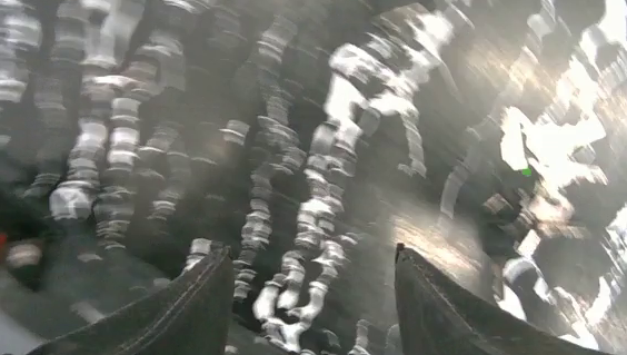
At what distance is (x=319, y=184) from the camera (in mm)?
329

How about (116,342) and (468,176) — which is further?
(468,176)

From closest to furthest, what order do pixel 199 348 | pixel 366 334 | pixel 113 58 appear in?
1. pixel 199 348
2. pixel 366 334
3. pixel 113 58

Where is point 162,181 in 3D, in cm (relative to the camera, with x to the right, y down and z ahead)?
(-11.7, 0.4, 37.4)

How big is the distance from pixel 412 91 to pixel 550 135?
0.084 m

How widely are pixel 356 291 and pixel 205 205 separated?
0.129 m

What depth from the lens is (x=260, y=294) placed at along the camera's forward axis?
352mm

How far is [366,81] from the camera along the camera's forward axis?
31.2 cm

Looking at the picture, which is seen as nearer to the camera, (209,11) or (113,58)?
(209,11)

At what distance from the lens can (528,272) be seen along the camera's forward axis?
0.937ft

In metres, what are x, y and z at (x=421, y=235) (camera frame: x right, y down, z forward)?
(0.069, 0.037, 0.307)

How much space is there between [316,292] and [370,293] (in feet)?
0.129

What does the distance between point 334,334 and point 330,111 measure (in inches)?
6.04

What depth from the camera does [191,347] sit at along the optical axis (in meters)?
0.098

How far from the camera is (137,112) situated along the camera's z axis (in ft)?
1.238

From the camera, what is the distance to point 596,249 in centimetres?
27.2

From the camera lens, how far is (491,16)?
0.283 m

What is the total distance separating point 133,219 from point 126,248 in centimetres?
2.6

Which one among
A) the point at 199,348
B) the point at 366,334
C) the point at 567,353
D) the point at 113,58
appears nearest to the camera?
the point at 567,353

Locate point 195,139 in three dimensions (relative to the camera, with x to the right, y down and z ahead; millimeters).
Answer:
(-88, -28, 361)

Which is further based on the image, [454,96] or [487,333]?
[454,96]

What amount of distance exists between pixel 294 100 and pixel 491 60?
128 mm

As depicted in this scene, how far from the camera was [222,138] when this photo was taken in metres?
0.352
